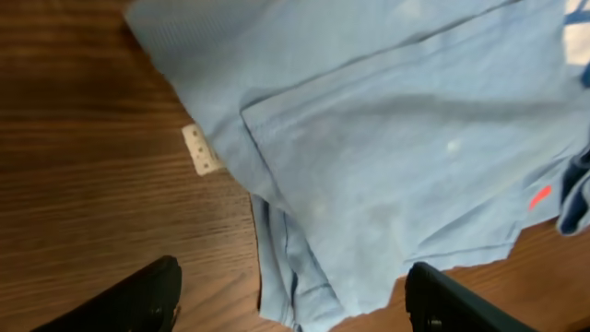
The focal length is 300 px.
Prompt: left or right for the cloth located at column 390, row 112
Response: Pretty sure it's right.

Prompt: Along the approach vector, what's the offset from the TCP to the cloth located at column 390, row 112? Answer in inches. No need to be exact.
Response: Estimated 3 in.

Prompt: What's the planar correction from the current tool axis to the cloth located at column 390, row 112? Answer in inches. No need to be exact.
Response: It's 2 in to the right and 1 in up in the gripper's frame.

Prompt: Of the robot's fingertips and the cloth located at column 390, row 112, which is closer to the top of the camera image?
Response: The cloth located at column 390, row 112 is nearer the top of the camera image than the robot's fingertips.

